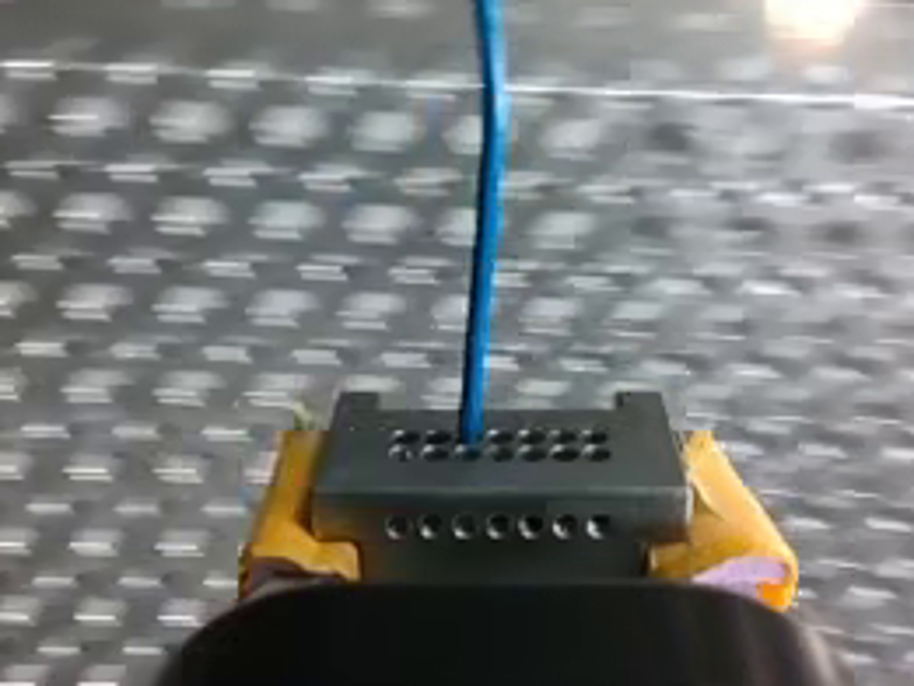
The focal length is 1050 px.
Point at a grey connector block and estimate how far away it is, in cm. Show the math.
Position in the image: (544, 505)
Opposite edges: (313, 486), (688, 486)
Apparent size = 688 - 313 = 375 px
Physical size ≈ 4.0 cm
Distance = focal length · physical size / apparent size = 1050 · 4.0 / 375 = 11.2 cm
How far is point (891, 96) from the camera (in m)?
0.219
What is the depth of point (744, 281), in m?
0.233
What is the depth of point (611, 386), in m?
0.242
